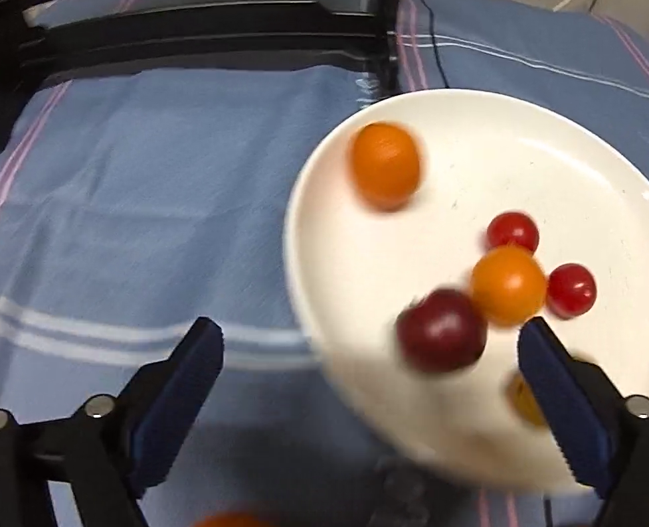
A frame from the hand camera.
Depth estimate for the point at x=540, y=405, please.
Relative to the camera, the point at x=540, y=405 sits at a depth of 9.3 cm.
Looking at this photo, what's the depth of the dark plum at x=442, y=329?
Along the camera's viewing axis, the dark plum at x=442, y=329 is 15.8 cm out.
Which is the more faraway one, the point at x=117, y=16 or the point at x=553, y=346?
Between the point at x=553, y=346 and the point at x=117, y=16, the one that lies farther from the camera is the point at x=117, y=16.
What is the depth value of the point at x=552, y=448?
The point at x=552, y=448 appears at a camera distance of 15.6 cm.
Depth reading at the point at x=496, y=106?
The camera sees the point at x=496, y=106 at a depth of 25.8 cm.
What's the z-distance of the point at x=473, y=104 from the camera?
The scene depth at the point at x=473, y=104 is 25.8 cm.
